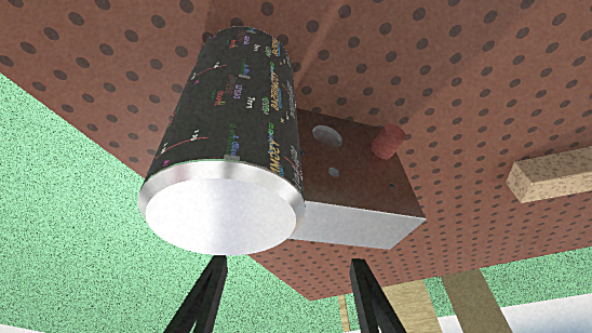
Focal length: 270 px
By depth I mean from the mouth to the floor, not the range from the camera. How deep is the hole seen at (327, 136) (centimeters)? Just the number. 0.5
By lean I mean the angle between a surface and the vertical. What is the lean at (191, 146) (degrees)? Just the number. 0
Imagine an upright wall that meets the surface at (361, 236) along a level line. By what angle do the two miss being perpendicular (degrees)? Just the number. 0
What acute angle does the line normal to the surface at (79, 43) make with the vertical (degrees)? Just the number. 0
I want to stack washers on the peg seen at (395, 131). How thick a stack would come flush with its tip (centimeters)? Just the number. 2.1
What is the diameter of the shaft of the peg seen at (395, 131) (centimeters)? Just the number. 1.8
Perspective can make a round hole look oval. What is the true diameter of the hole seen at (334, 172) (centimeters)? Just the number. 0.8
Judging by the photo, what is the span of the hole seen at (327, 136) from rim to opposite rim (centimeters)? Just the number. 2.4
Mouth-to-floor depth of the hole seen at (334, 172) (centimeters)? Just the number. 0.4
